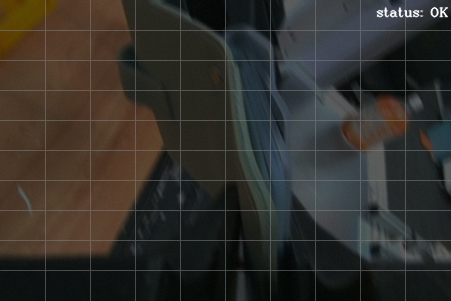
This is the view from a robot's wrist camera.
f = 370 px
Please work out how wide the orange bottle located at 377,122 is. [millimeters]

I'd put it at 105 millimetres.

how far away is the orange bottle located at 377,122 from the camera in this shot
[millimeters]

911 millimetres from the camera.

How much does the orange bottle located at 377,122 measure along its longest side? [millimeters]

Around 207 millimetres long.

